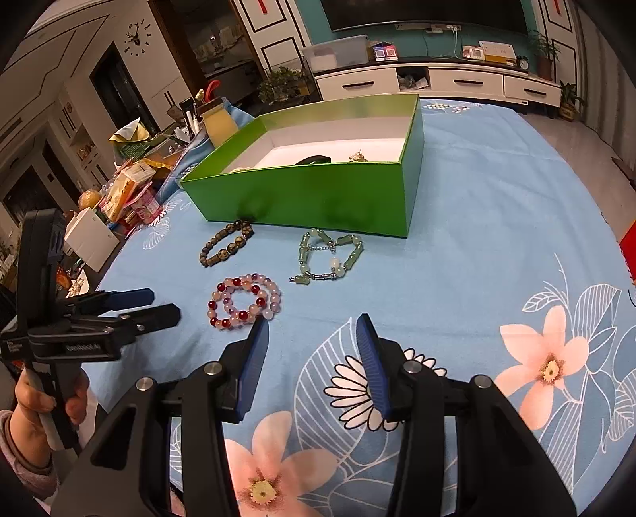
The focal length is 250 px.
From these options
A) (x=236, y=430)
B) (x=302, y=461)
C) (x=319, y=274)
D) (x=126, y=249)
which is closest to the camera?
(x=302, y=461)

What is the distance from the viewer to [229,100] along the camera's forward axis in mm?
2714

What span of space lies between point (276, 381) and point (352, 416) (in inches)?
2.35

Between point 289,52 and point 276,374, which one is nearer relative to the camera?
point 276,374

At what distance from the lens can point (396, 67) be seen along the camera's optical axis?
127.4 centimetres

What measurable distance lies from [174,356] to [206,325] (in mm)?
49

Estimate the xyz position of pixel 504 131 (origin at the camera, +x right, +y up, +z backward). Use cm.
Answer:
(31.9, 21.4, -27.5)

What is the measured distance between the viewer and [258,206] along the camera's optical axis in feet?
0.831

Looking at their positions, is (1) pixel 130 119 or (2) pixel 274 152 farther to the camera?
(1) pixel 130 119

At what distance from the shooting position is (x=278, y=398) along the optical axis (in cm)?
14.9

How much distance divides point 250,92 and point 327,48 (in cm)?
232.2

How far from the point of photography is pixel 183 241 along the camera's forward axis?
321 mm

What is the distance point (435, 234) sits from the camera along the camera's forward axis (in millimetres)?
197

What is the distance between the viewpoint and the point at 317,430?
0.418 feet

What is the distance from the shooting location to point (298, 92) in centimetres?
170.5

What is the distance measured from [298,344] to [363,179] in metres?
0.131

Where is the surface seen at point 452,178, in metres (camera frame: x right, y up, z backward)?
(0.156, 0.091, -0.235)

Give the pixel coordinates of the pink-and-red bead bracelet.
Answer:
(245, 302)
